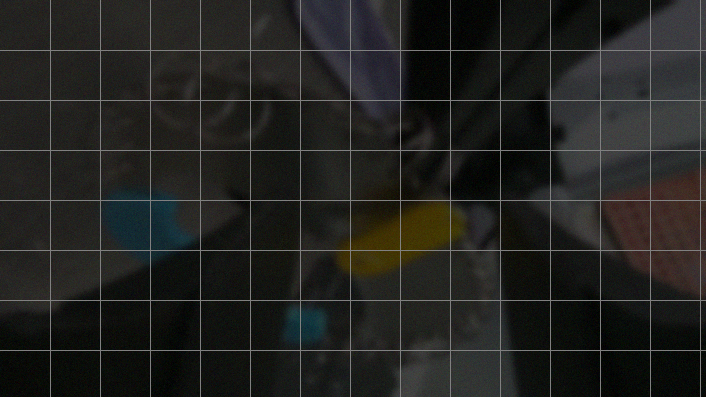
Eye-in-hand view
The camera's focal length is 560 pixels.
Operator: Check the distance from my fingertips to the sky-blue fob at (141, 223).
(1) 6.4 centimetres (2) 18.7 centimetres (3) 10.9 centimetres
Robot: (3) 10.9 centimetres
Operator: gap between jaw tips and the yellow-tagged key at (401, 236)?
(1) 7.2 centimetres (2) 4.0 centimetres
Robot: (2) 4.0 centimetres
